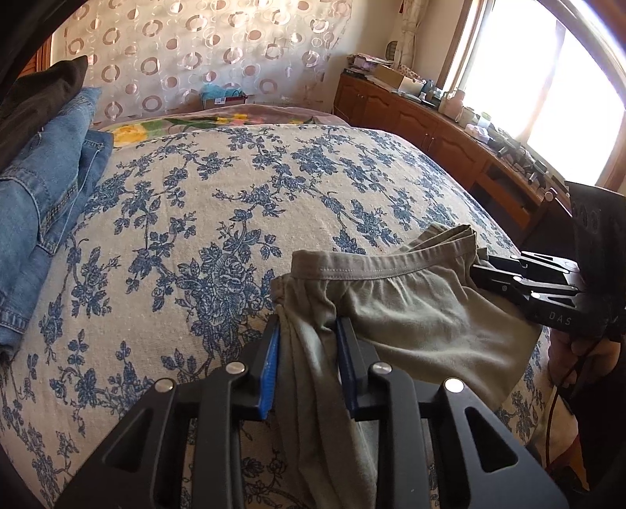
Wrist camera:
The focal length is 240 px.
Query: How far is the flowered bed cover at column 215, row 188 from me, looking through this camera?
Result: Roughly 0.190 meters
Query: How far is the wooden cabinet at column 430, row 121 from me, looking through this camera?
Result: Roughly 1.132 meters
Query: How far is the surface at column 384, row 285 from me, looking through this camera?
Result: Roughly 0.137 meters
Query: How far is the surface at column 249, row 57 from me, looking through this camera?
Result: Roughly 1.280 meters
Query: How far is the surface at column 438, row 230 from me, looking through this camera?
Result: Roughly 0.197 meters
